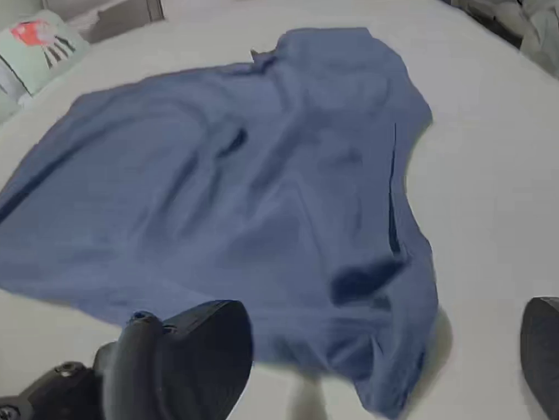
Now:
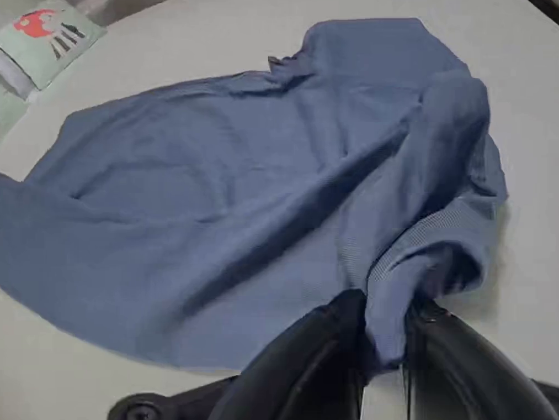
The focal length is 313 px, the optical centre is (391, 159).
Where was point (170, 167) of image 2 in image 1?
[168, 122]
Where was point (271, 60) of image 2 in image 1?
[253, 53]
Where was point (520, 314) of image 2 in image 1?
[422, 189]
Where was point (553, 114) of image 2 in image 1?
[466, 83]
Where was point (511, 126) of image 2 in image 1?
[430, 90]
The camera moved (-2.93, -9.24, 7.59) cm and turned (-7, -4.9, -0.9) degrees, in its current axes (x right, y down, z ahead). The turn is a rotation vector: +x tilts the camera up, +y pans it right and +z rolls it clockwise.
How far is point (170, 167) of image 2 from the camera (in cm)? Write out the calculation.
Match in image 1: (168, 122)
Lens distortion: too large to triangulate
Estimated depth ≈ 24.6 cm
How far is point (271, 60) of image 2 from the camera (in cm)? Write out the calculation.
Match in image 1: (253, 53)
Lens distortion: too large to triangulate
Estimated depth ≈ 36.2 cm
